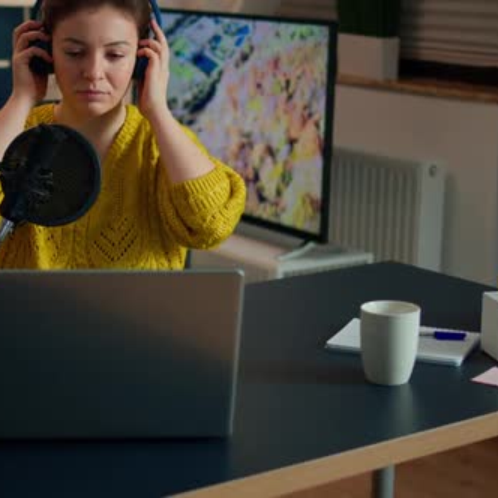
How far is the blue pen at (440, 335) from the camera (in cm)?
183.7
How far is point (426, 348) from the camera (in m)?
1.80
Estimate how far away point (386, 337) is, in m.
1.64
